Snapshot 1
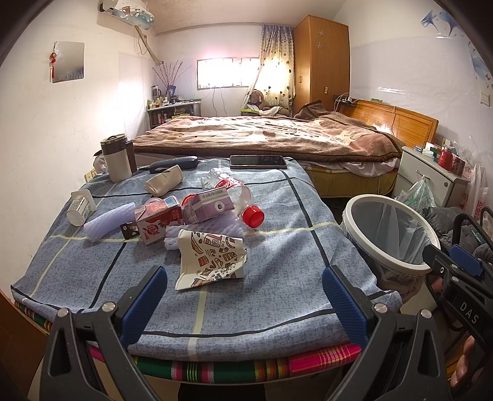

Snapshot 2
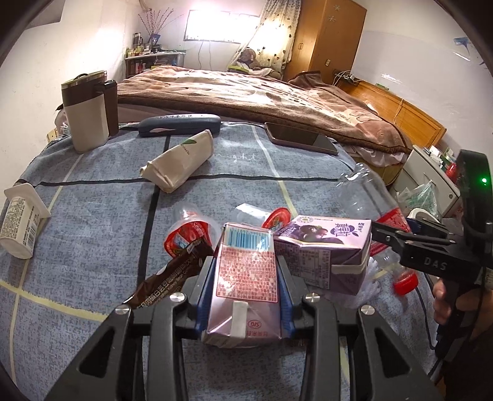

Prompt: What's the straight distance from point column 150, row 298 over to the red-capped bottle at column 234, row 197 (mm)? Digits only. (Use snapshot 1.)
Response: 220

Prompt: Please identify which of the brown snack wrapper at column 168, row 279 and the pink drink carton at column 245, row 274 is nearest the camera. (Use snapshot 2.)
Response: pink drink carton

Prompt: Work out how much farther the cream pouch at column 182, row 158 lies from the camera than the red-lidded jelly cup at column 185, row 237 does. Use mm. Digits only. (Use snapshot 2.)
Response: 50

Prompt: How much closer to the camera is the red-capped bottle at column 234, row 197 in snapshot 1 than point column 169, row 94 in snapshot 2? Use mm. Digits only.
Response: 248

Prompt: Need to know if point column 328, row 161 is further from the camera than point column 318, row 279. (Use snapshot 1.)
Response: yes

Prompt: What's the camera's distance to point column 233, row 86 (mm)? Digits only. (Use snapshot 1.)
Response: 2435

